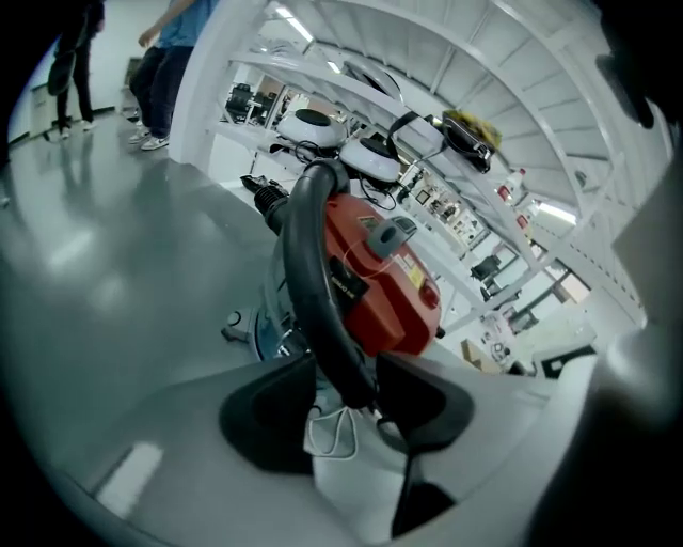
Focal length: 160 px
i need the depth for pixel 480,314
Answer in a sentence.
Its depth is about 75.1 cm.

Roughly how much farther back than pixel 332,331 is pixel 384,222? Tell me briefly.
7.2 cm more distance.

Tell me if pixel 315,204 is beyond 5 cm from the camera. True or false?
true

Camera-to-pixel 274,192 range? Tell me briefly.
Around 22.9 cm.

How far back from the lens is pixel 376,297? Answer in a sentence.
It's about 17.6 cm away.

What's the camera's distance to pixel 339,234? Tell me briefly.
Roughly 17.6 cm.

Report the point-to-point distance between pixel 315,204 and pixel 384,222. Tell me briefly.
~8.5 cm

